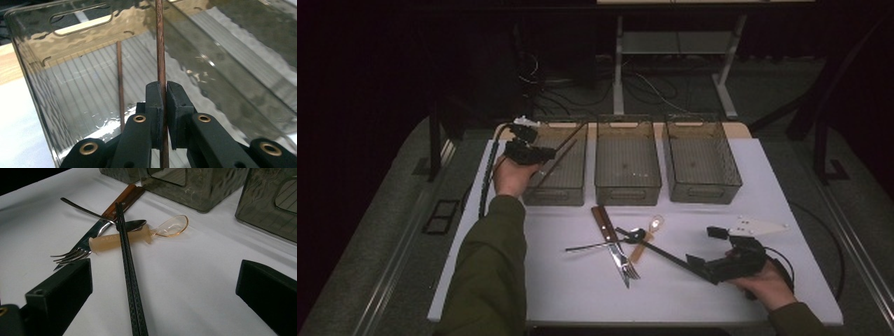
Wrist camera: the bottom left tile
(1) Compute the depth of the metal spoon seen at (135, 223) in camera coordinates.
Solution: 209mm
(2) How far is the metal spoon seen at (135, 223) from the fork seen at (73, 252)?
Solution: 92mm
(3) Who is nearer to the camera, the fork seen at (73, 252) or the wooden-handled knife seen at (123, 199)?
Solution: the fork
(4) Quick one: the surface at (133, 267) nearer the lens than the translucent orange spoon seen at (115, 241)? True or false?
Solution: true
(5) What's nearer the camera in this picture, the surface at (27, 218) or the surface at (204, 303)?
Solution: the surface at (204, 303)
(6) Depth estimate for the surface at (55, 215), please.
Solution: 296mm
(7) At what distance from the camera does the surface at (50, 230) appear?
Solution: 263mm
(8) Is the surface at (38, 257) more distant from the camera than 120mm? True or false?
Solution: true
